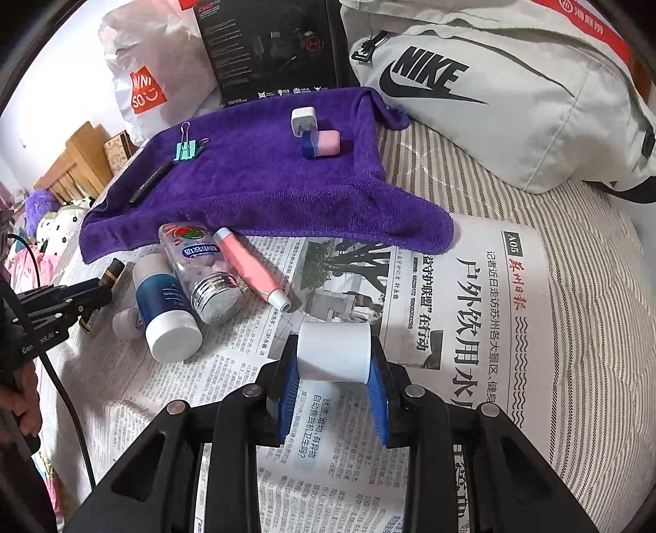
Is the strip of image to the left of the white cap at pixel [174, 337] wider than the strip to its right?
no
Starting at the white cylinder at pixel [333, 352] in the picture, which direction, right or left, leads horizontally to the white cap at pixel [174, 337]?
left
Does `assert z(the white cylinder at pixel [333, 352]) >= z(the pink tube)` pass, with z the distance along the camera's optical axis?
no
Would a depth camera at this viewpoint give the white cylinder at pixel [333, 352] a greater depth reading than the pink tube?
no
